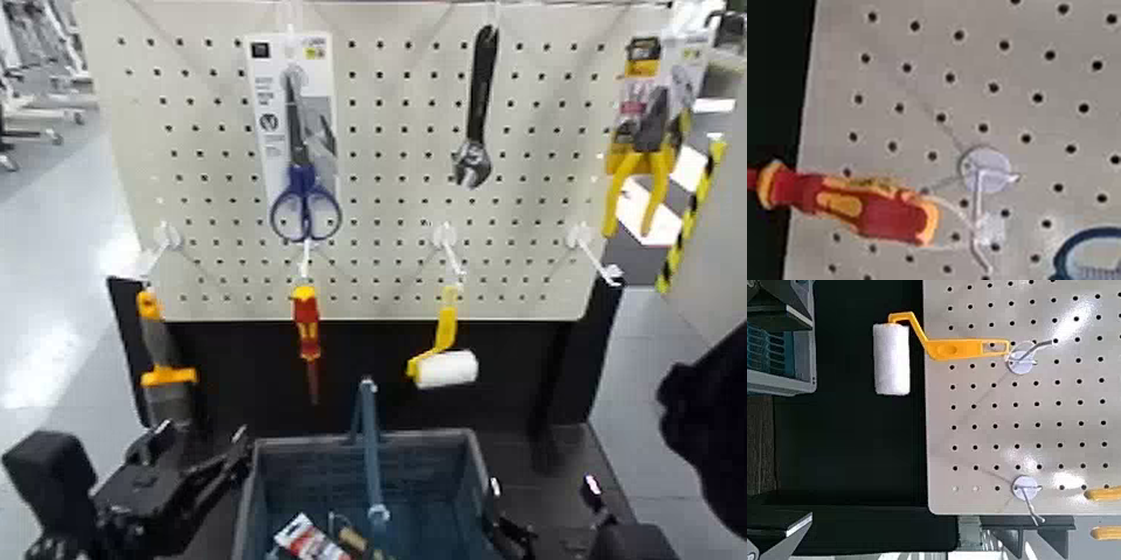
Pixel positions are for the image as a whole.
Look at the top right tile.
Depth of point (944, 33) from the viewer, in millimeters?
about 321 millimeters
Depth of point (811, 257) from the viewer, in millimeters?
about 402 millimeters
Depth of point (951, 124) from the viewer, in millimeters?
about 343 millimeters
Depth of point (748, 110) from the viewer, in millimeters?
about 378 millimeters
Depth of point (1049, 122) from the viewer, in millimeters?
about 334 millimeters
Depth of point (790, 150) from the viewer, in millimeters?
about 389 millimeters
